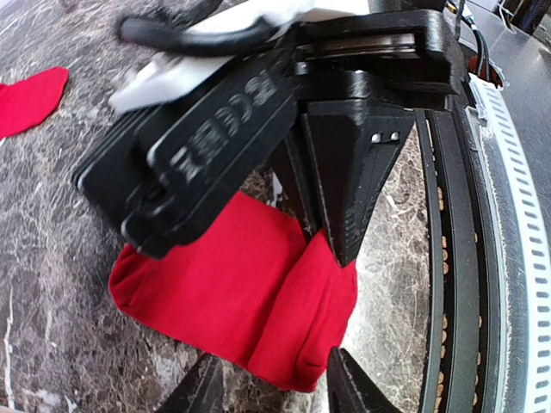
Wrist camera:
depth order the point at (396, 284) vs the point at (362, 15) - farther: point at (396, 284)
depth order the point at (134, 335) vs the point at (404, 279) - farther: point at (404, 279)
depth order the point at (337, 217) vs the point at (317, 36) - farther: point at (337, 217)
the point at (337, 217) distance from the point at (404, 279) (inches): 3
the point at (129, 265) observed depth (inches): 5
